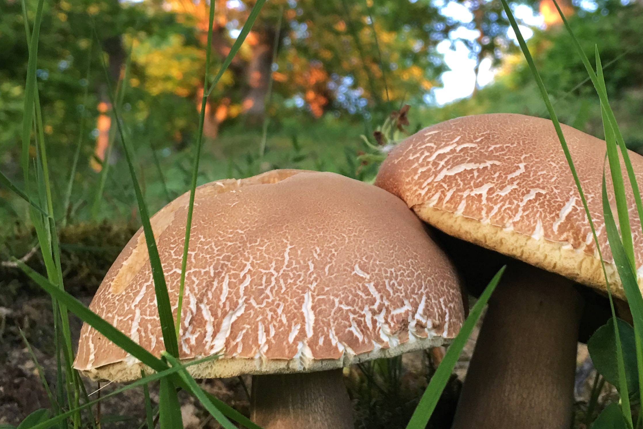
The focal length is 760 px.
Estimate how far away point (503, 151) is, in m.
0.227
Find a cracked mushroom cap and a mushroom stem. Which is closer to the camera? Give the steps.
Cracked mushroom cap: pixel (281, 279), depth ≈ 20.7 cm
Mushroom stem: pixel (517, 383), depth ≈ 24.4 cm
Depths: 20.7 < 24.4
Closer: cracked mushroom cap
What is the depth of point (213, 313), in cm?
20.3
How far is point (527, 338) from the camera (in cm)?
24.6
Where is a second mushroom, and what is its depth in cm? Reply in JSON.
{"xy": [554, 278], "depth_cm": 24.4}
